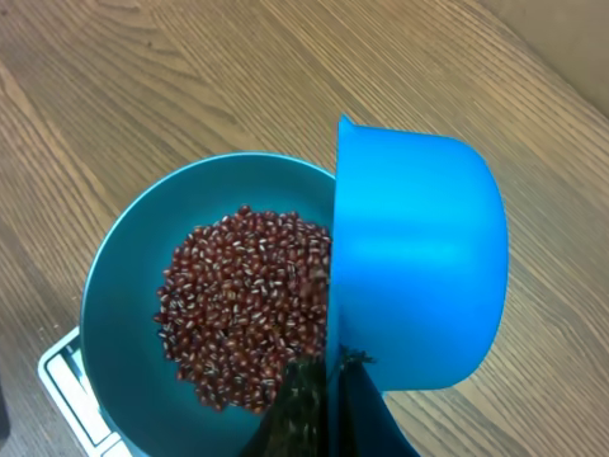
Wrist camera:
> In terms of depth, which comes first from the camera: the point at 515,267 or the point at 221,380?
The point at 221,380.
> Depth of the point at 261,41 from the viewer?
37.7 cm.
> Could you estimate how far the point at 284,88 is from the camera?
36.4 cm.
